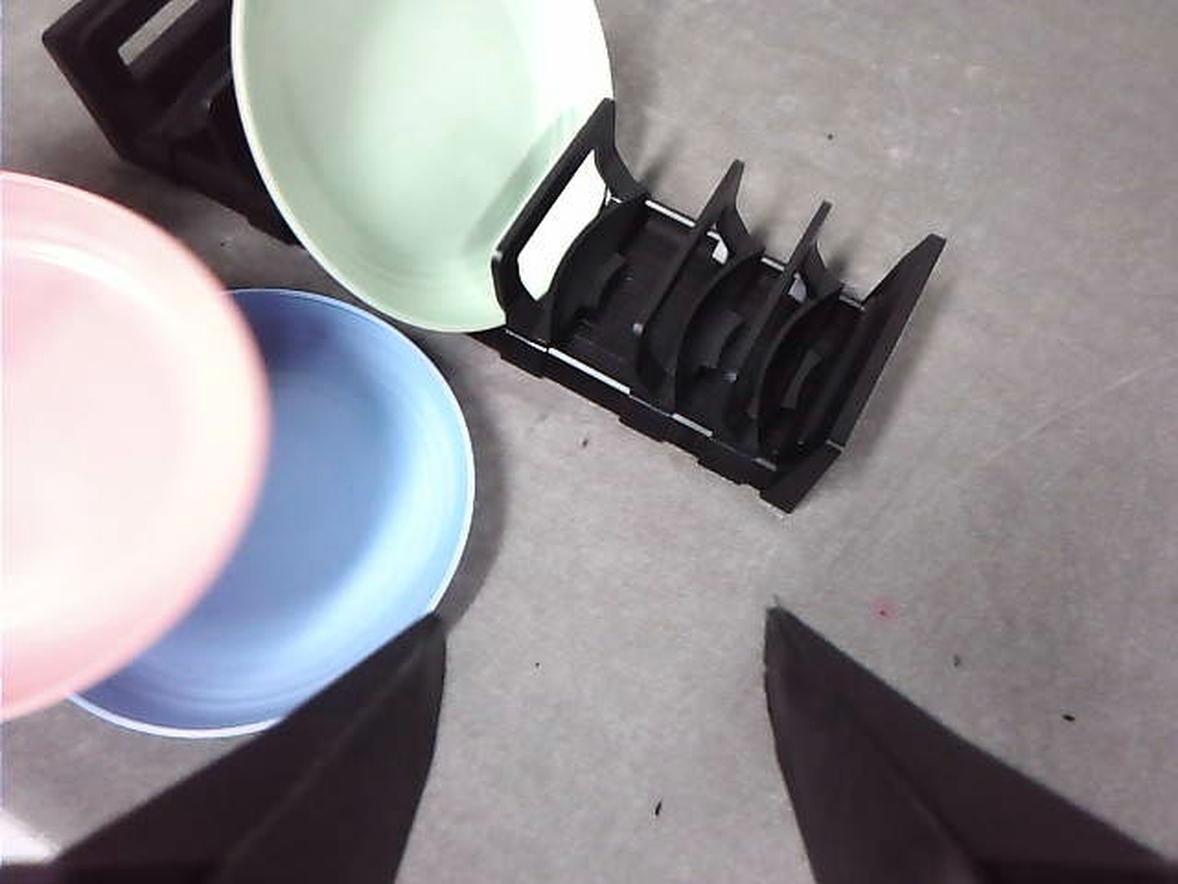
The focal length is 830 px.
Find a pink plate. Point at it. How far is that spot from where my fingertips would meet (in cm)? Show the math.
Where the fingertips would meet: at (610, 638), depth ≈ 12.3 cm
Pink plate: at (137, 406), depth ≈ 32.8 cm
Ahead = object depth - fingertip depth = 32.8 - 12.3 = 20.5 cm
Right of the fingertips ≈ -18.4 cm
Down from the fingertips ≈ -4.3 cm
Distance = √(ahead² + right² + down²) = √(20.5² + (-18.4)² + (-4.3)²) = 27.9 cm
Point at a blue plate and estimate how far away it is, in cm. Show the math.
Pixel: (350, 553)
Edges: (226, 733), (386, 325)
Span in the image = √((386 - 226)² + (733 - 325)²) = 438 px
True span ≈ 18.3 cm
Depth = focal length · true span / span in the image = 830 · 18.3 / 438 = 34.7 cm
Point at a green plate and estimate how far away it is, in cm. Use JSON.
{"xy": [407, 124], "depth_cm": 37.6}
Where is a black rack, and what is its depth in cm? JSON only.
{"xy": [742, 358], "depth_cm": 33.7}
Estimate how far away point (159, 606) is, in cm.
29.9
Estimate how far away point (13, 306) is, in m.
0.322
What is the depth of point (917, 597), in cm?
38.0
